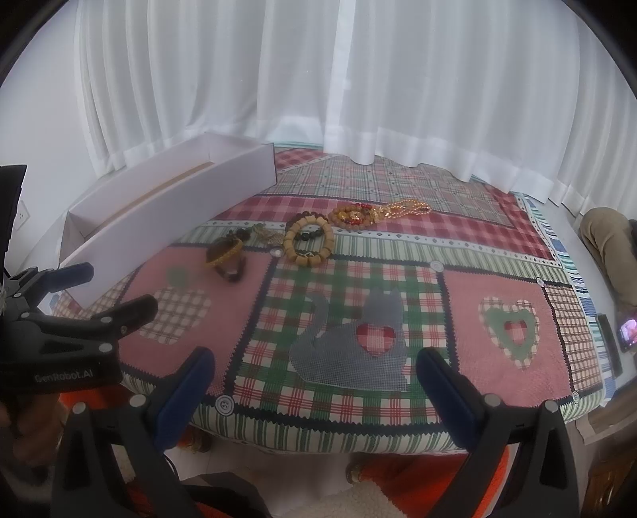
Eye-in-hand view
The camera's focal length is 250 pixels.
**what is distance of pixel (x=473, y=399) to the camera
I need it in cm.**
6.3 cm.

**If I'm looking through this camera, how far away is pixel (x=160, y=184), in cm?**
55.2 cm.

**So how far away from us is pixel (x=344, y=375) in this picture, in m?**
0.236 m.

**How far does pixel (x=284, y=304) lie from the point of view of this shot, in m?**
0.301 m.

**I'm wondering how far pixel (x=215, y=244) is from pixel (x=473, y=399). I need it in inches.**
13.9 in.

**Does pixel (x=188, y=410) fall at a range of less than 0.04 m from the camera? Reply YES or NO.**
NO.

